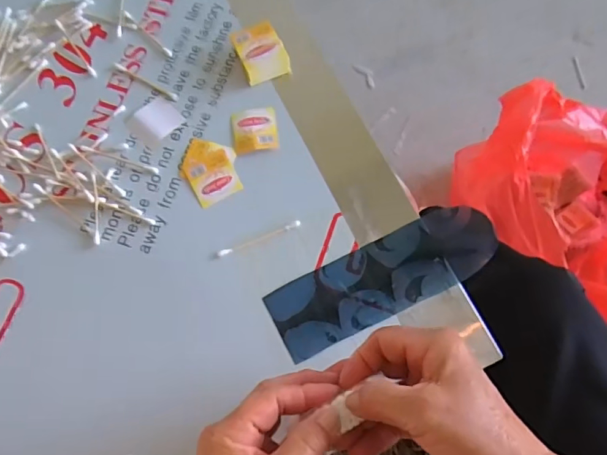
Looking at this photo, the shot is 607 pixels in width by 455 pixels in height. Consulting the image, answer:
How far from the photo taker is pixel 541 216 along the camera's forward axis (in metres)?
0.60

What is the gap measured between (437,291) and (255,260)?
0.491ft

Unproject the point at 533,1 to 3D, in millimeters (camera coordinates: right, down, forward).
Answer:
(494, -484, 1046)

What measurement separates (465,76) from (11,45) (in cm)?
77.0

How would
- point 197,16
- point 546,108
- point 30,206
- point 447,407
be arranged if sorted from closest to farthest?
point 447,407 < point 30,206 < point 197,16 < point 546,108

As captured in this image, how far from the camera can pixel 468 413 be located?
0.25 metres

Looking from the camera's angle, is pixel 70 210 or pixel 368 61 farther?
pixel 368 61

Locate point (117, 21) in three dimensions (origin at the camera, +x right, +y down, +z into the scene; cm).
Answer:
(-18.5, -20.5, 48.6)

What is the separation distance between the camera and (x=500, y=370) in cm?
37.1

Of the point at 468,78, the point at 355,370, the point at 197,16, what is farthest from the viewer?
the point at 468,78

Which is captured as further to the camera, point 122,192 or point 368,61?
point 368,61

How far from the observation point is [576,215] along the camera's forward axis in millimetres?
797

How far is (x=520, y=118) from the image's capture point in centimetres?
62.8

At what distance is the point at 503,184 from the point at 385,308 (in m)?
0.34

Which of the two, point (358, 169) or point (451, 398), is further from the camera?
point (358, 169)

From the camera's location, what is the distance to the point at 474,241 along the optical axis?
400 millimetres

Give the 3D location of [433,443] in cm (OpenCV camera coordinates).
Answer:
(6.8, 11.4, 25.7)

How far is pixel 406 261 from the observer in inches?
15.71

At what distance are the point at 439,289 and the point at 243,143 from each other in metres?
0.21

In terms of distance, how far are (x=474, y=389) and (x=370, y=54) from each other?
33.42 inches

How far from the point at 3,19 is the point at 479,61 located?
2.629 ft

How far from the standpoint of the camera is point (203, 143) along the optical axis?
1.445ft

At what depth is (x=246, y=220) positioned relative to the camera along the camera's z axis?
16.40 inches
